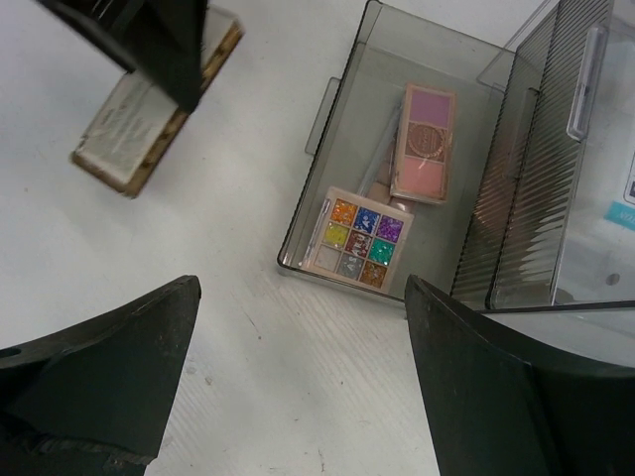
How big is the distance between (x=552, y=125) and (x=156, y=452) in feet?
0.82

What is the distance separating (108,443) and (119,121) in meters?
0.18

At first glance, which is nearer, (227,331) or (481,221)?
(481,221)

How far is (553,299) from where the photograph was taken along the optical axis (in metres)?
0.17

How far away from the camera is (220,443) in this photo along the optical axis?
27.7cm

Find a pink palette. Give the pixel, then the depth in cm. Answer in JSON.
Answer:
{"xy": [425, 144], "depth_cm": 32.5}

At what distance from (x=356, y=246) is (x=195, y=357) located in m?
0.15

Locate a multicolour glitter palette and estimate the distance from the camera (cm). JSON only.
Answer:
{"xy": [357, 236], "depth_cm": 30.4}

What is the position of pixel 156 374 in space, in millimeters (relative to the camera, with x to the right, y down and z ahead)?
(-47, 38, 112)

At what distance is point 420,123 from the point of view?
32.9 cm

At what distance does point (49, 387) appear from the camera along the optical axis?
67 mm

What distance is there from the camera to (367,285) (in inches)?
11.94

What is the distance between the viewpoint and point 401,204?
0.33 metres

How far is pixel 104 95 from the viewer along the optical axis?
1.049ft

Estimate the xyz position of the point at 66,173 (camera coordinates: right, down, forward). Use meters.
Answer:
(-0.197, -0.056, 0.302)

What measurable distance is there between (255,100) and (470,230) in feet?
0.69

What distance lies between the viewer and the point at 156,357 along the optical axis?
4.39 inches
